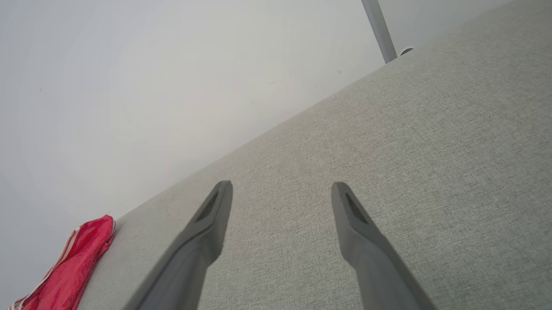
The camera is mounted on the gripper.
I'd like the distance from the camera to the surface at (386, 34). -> ~59.9 centimeters
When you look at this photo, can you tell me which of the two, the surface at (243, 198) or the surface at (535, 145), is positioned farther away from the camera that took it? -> the surface at (243, 198)
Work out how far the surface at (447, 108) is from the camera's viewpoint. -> ~24.5 centimeters
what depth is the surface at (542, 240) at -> ~13.5 centimeters
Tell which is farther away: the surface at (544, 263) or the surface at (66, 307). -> the surface at (66, 307)
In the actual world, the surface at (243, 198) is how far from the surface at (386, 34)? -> ~53.0 centimeters
